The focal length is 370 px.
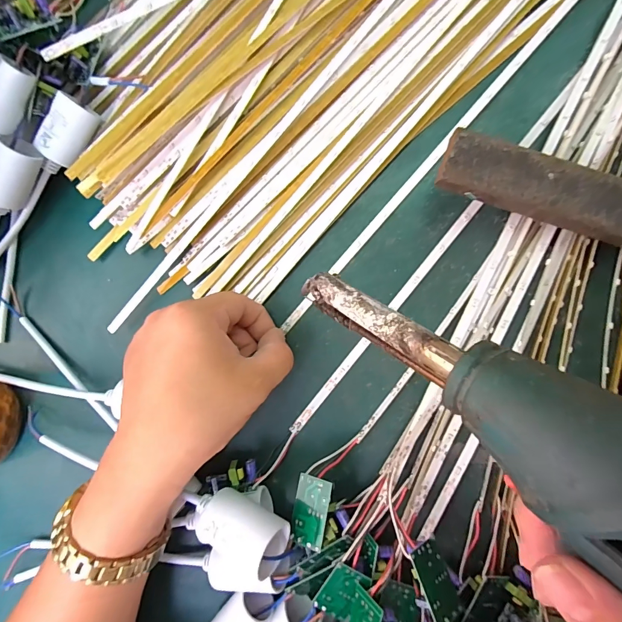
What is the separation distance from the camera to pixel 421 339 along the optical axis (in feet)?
0.448

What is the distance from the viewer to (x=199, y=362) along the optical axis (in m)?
0.185

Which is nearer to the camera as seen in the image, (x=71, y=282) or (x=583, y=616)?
(x=583, y=616)

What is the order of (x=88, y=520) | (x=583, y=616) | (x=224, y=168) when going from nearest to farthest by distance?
1. (x=583, y=616)
2. (x=88, y=520)
3. (x=224, y=168)

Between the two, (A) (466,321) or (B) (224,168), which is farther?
(B) (224,168)

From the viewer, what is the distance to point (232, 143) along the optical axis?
24.5 centimetres

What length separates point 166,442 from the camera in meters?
0.175

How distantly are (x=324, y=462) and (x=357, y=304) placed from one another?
0.113m

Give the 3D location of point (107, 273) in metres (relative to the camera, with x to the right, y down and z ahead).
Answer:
(-0.152, -0.028, 0.274)

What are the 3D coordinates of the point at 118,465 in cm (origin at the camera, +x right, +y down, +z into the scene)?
(-9.3, 7.5, 17.9)

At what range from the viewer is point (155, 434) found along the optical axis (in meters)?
0.176

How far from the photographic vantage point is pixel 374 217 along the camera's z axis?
24.6 cm

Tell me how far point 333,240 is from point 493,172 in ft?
0.329

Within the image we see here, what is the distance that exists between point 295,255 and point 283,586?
0.203m

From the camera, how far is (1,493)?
0.277 meters

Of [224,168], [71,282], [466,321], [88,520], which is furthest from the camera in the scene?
[71,282]

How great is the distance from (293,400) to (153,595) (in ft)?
0.518

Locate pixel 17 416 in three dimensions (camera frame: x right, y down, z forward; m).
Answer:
(-0.216, 0.077, 0.270)

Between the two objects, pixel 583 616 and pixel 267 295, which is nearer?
pixel 583 616

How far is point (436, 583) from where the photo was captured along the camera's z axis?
0.613 ft

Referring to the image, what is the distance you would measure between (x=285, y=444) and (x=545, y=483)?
171 millimetres

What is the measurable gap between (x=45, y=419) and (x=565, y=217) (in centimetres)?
35.9

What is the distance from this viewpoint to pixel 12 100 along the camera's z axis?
0.776ft
